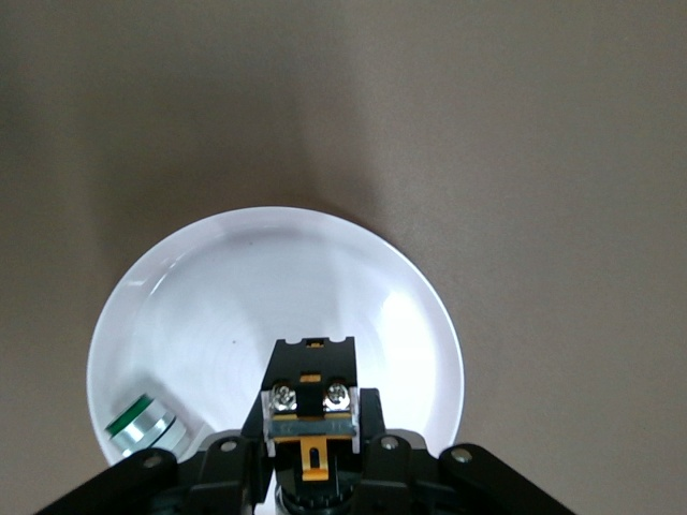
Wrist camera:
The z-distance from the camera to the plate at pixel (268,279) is 20.8 cm.
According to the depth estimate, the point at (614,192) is 21.2 cm from the camera.
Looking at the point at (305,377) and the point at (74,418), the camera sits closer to the point at (305,377).
